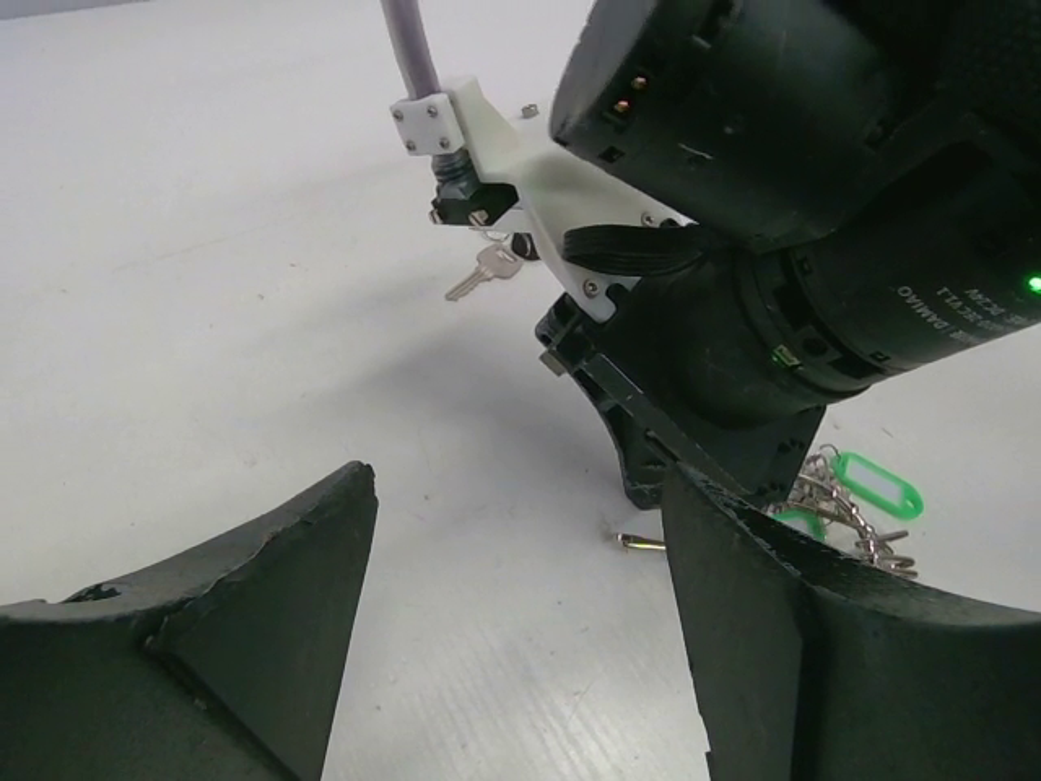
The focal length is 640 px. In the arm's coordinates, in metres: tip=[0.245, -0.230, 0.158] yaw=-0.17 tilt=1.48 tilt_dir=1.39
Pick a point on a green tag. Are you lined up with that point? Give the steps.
Green tag: at (866, 479)
Where the gripper would land if lowered vertically: (470, 628)
Offset right in the image ≈ 0.200 m
Offset up in the image ≈ 0.083 m
Image right, in the arm's axes = (cos(yaw), sin(yaw)) = (cos(-0.17), sin(-0.17)) = (0.986, -0.169)
Image up, in the arm's axes = (-sin(yaw), cos(yaw)) = (0.169, 0.986)
Move = offset right × image right + offset up × image up = 0.200 × (0.986, -0.169) + 0.083 × (0.169, 0.986) = (0.211, 0.048) m
Target = tip + move = (0.245, -0.230) + (0.211, 0.048) = (0.456, -0.182) m
Distance to move = √(0.211² + 0.048²) = 0.216 m
Lined up (within 0.02 m)? 0.216 ≥ 0.02, so no
